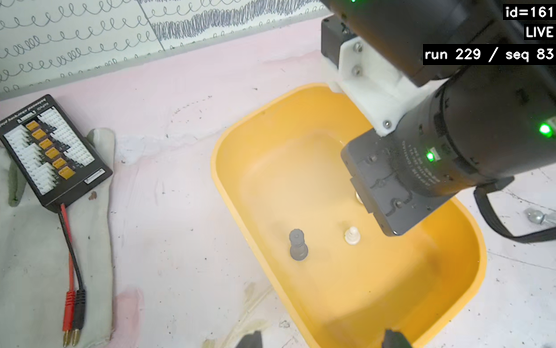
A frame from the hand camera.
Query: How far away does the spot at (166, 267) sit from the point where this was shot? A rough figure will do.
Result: 0.32 metres
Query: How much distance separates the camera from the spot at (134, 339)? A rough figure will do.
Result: 0.29 metres
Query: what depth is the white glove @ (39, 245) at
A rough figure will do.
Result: 0.34 metres
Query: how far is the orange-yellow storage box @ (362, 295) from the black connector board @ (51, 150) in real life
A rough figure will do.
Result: 0.37 metres
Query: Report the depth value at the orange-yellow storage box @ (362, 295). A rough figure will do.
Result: 0.27 metres
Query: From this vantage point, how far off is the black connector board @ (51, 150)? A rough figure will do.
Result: 0.38 metres
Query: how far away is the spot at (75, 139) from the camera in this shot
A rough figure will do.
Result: 0.38 metres
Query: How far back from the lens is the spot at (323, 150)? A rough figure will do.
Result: 0.35 metres
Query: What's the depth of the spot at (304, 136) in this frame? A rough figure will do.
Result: 0.36 metres
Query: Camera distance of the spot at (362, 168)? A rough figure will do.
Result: 0.19 metres
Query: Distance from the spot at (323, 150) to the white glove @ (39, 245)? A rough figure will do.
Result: 0.30 metres
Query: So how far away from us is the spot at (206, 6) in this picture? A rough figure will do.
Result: 0.47 metres
